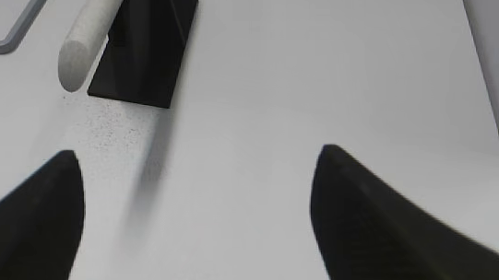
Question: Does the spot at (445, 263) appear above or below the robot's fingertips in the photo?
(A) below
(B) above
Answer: A

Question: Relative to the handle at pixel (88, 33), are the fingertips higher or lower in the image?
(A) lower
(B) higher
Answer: A

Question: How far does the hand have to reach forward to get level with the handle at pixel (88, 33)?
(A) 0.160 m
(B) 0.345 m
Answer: A

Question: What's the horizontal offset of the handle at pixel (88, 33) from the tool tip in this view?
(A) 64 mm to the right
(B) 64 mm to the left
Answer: B

